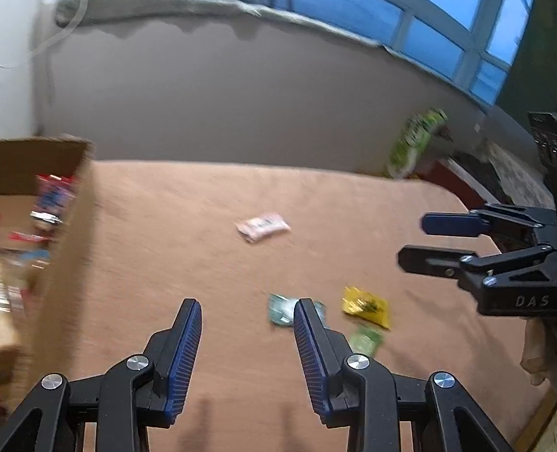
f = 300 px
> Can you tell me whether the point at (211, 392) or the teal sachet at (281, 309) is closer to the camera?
The point at (211, 392)
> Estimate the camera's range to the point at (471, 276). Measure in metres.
0.138 m
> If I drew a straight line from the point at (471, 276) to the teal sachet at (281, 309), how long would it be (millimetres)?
139 mm
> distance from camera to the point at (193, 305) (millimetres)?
111 mm
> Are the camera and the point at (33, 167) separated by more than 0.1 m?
Yes
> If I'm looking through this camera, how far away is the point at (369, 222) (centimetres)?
34.7 cm
